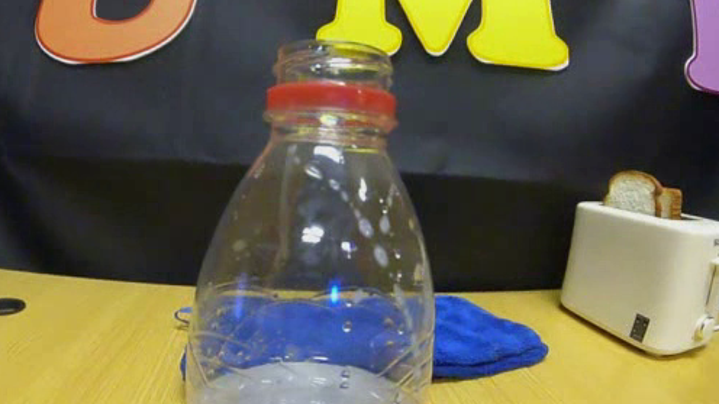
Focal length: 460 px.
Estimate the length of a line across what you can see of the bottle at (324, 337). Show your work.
True span ≈ 5.4 cm
Edges: (189, 330), (431, 344)
Span in the image = √((431 − 189)² + (344 − 330)²) = 242 px
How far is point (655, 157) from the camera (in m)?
0.517
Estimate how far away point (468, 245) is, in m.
0.550
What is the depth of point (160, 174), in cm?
54.9
